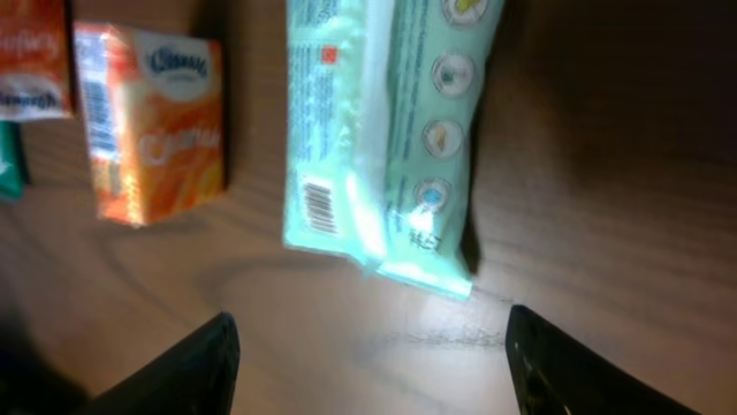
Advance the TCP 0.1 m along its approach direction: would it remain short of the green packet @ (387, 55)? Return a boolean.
False
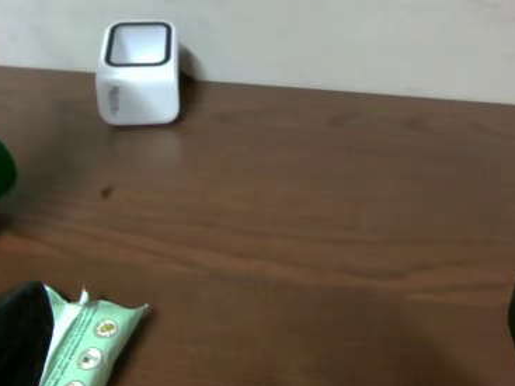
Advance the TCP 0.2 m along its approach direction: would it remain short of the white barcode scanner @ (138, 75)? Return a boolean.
True
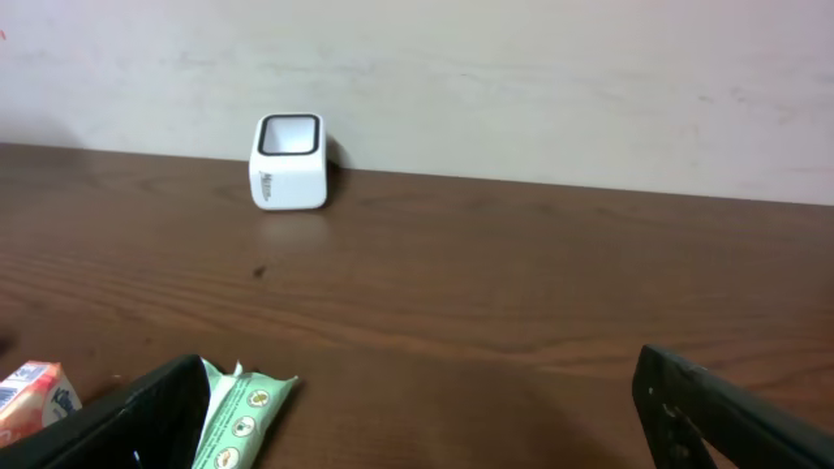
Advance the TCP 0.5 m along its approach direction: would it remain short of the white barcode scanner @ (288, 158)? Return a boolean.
False
